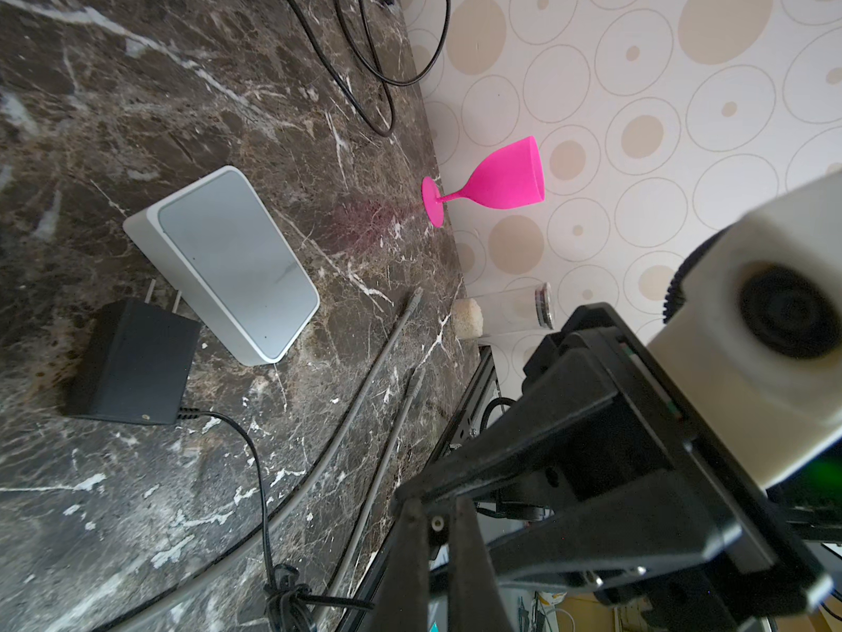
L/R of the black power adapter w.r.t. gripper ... left
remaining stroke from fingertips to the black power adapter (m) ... 0.065
